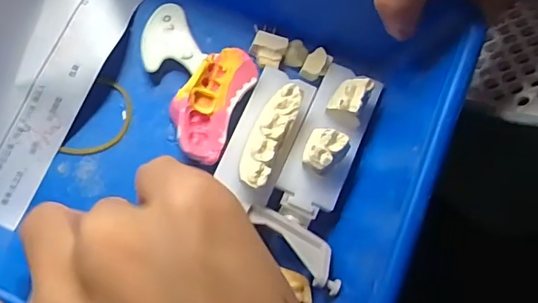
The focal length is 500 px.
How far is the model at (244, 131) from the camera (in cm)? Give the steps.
Edge pixels: (303, 81), (245, 211)
Physical span ≈ 5.9 cm
Span in the image = √((303 − 245)² + (211 − 81)²) = 142 px
Distance from the camera = focal length × physical span ÷ span in the image = 500 × 5.9 ÷ 142 = 20.8 cm
